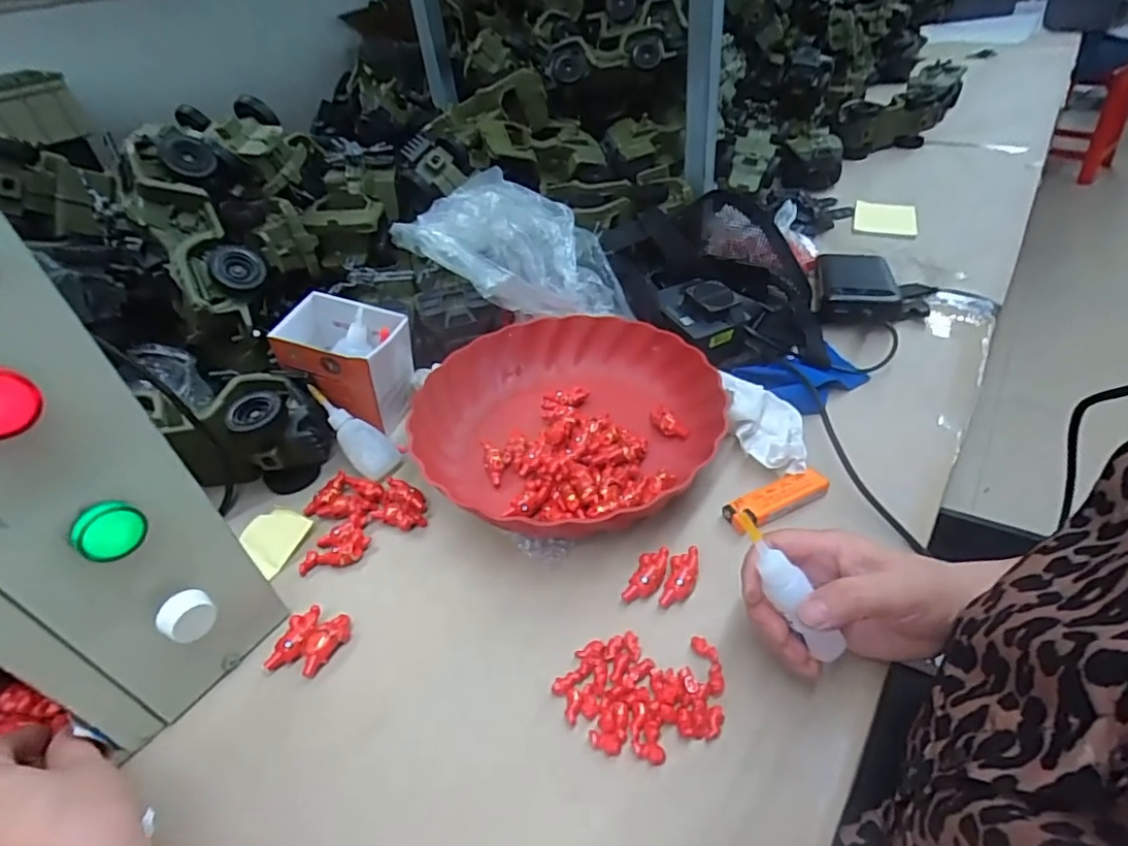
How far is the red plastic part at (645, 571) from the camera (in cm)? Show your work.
Edge pixels: (662, 546), (636, 600)
Physical size ≈ 3.9 cm
Size in the image = √((662 - 636)² + (600 - 546)²) = 60 px
Focal length ≈ 580 px
Depth = focal length × physical size / size in the image = 580 × 3.9 / 60 = 37.7 cm
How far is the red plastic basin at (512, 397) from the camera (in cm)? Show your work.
Edge pixels: (407, 425), (726, 425)
Physical size ≈ 26.3 cm
Size in the image = 726 - 407 = 319 px
Depth = focal length × physical size / size in the image = 580 × 26.3 / 319 = 47.8 cm
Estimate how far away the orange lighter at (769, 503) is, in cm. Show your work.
Edge pixels: (728, 522), (823, 475)
Physical size ≈ 7.7 cm
Size in the image = √((823 - 728)² + (522 - 475)²) = 106 px
Depth = focal length × physical size / size in the image = 580 × 7.7 / 106 = 42.1 cm
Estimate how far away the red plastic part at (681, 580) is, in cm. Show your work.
Edge pixels: (690, 546), (673, 605)
Physical size ≈ 4.0 cm
Size in the image = √((690 - 673)² + (605 - 546)²) = 61 px
Depth = focal length × physical size / size in the image = 580 × 4.0 / 61 = 38.0 cm
